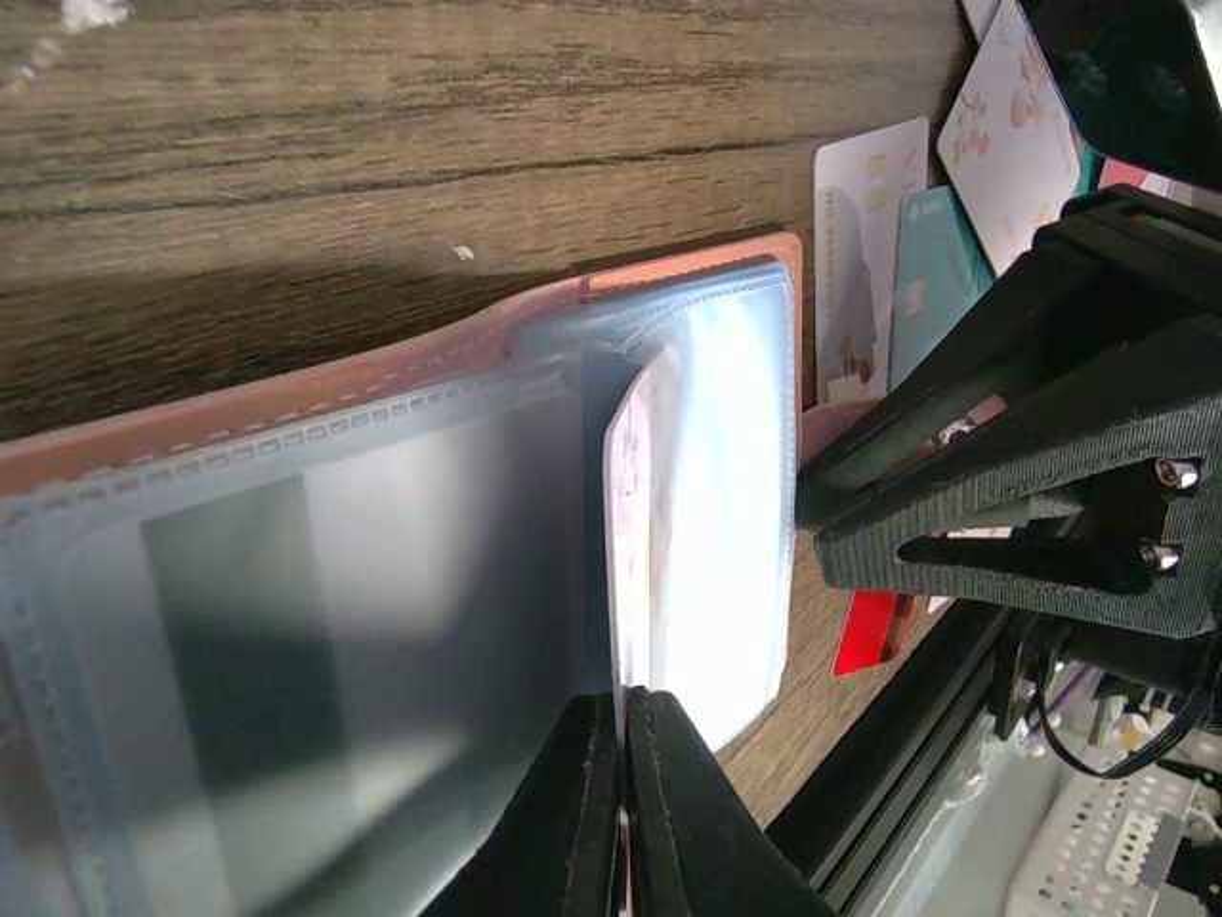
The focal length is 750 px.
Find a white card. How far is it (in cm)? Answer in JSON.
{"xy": [867, 172], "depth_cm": 16.4}
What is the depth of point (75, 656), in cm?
6.6
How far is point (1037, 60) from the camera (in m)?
0.21
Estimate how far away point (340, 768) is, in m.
0.09
